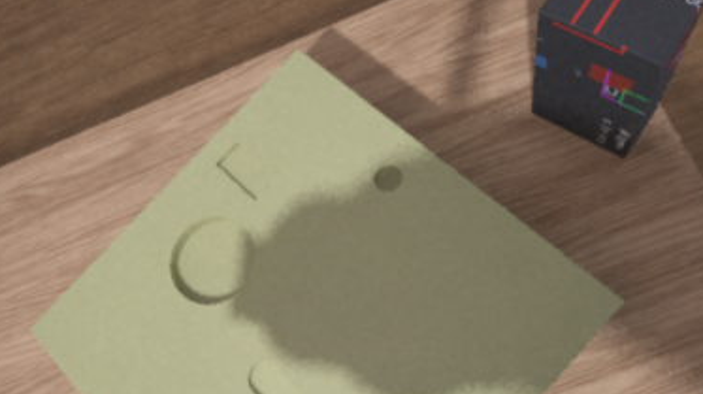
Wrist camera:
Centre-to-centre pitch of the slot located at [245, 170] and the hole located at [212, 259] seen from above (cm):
4 centimetres
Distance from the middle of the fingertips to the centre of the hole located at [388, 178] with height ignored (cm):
13 centimetres
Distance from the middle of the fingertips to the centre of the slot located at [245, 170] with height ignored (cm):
15 centimetres
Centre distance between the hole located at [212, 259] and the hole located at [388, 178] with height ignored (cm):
9 centimetres
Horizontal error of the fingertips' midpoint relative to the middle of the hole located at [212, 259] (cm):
12 centimetres
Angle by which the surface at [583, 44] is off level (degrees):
90 degrees
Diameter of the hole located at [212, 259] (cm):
4 centimetres
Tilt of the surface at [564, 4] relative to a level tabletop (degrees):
0 degrees
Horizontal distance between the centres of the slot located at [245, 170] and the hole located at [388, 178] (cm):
7 centimetres
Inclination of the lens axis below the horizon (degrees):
68 degrees
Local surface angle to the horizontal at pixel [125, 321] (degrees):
0 degrees
